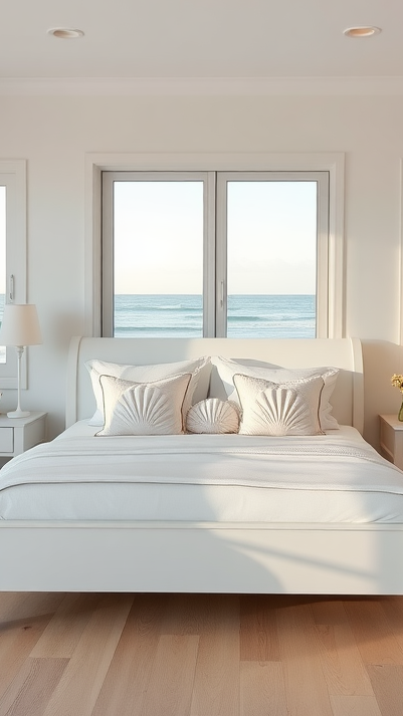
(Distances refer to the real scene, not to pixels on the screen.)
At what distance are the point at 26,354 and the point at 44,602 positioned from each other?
6.53 feet

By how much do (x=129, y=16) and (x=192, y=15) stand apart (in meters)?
0.30

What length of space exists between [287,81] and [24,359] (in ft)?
7.67

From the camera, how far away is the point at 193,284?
518 cm

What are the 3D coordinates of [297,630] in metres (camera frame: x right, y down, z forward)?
(0.37, 1.05, 3.16)

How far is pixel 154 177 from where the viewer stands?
5.11 meters

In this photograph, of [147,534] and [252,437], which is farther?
[252,437]

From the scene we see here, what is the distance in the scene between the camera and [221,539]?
10.1 feet

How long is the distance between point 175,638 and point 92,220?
2.78 metres

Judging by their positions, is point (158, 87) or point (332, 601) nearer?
point (332, 601)

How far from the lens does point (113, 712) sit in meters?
2.48

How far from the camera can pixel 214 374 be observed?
4.74 metres

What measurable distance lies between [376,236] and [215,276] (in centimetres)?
102

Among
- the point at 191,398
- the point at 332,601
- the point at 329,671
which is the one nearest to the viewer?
the point at 329,671

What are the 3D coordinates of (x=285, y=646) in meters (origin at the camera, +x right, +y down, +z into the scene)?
(0.31, 1.06, 3.00)

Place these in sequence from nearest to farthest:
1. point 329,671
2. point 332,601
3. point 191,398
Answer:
point 329,671, point 332,601, point 191,398

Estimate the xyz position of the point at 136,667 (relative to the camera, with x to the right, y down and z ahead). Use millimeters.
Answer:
(-224, 1062, 2810)

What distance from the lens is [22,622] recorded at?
10.6 ft

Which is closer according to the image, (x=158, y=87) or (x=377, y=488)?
(x=377, y=488)

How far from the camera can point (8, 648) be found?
2969 mm

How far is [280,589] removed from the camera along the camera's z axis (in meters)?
3.06

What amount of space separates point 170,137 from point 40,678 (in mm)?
3332

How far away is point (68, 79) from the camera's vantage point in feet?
16.1
